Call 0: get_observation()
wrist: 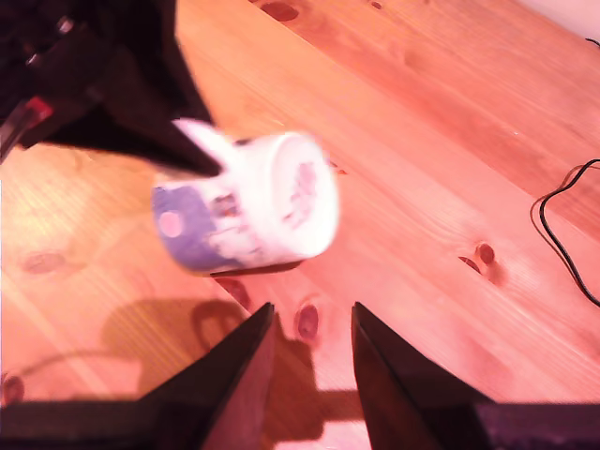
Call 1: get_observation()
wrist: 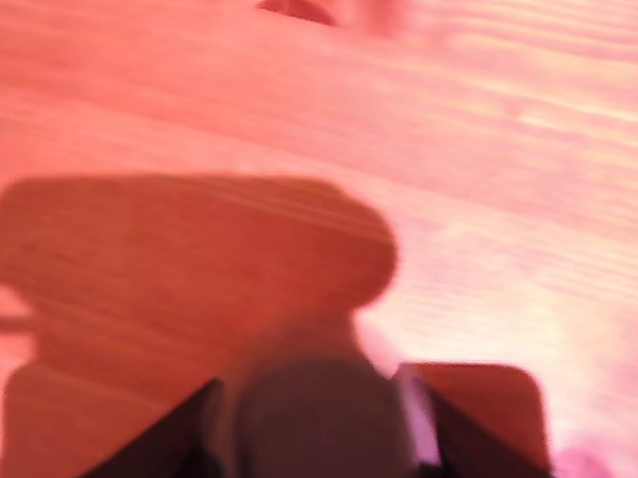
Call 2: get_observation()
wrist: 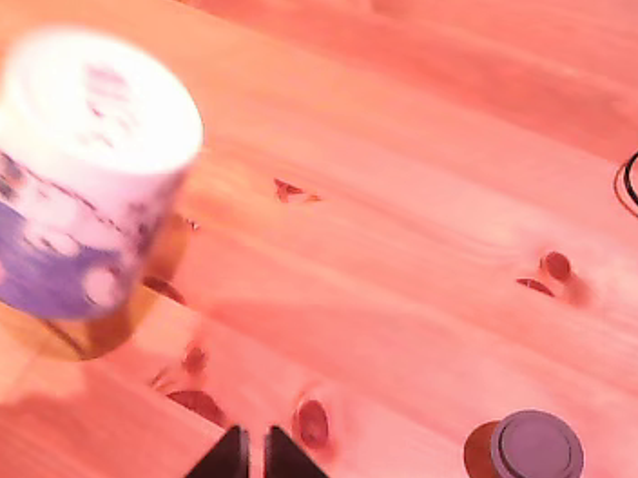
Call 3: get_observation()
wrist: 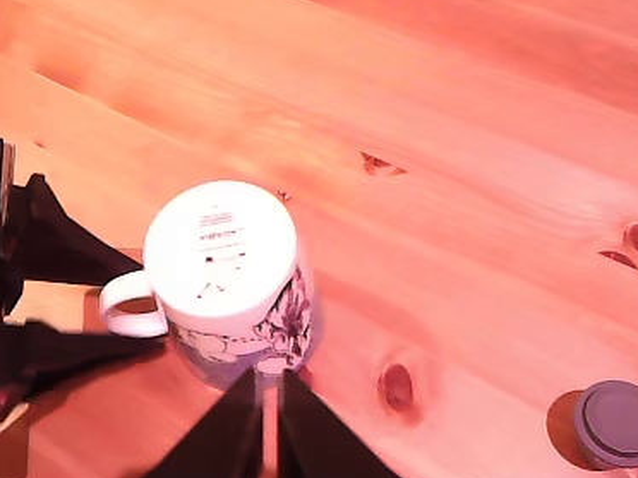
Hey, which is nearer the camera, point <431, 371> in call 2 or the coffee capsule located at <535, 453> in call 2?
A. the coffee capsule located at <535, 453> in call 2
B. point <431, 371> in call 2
A
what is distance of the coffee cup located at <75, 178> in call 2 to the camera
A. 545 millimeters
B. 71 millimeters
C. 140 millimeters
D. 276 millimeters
D
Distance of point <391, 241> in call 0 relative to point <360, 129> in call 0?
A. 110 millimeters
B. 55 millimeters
A
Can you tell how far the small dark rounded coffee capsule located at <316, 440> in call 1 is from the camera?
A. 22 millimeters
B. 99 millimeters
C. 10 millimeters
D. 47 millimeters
B
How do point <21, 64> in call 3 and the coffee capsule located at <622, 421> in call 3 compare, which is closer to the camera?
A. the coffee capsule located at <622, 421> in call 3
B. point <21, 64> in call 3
A
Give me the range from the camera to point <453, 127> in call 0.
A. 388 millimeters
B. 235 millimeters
A
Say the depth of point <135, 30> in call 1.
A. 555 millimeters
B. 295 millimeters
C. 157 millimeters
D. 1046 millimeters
C
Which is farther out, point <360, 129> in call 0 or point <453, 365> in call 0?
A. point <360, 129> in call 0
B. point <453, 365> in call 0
A
